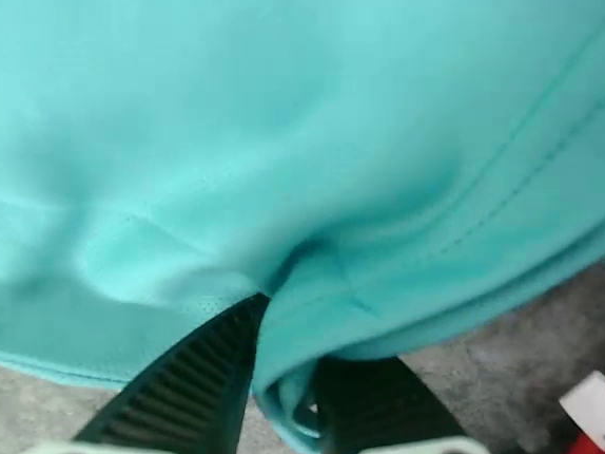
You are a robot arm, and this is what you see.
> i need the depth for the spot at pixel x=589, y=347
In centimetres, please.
12.3
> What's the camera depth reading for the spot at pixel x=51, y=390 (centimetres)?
16.0
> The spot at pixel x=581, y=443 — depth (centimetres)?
12.8
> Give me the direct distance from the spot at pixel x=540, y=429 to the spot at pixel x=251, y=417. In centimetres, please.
9.2
